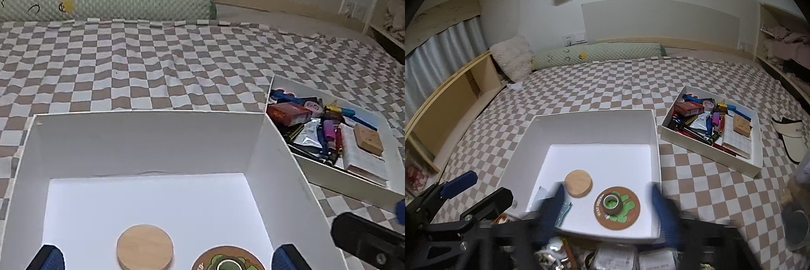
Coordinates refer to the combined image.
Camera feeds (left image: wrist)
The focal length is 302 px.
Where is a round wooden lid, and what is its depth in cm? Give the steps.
Position in the image: (144, 252)
Endpoints: (115, 252), (174, 252)
Span in the image = 174 − 115 = 59 px
Actual span ≈ 6.8 cm
Depth = focal length × actual span ÷ span in the image = 302 × 6.8 ÷ 59 = 34.8 cm
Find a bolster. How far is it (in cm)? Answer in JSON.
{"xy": [90, 6], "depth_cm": 85.0}
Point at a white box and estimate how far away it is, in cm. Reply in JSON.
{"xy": [149, 138], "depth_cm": 39.2}
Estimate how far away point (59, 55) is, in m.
0.683
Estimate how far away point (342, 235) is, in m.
0.130
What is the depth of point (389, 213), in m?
0.441
